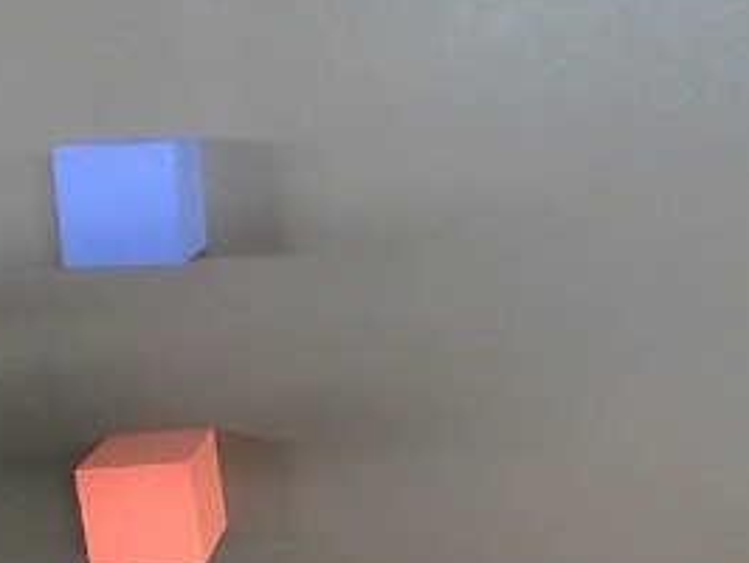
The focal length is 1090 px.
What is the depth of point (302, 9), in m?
0.570
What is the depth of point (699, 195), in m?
0.585
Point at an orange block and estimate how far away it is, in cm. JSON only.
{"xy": [147, 485], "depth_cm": 57.6}
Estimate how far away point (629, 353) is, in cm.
60.7
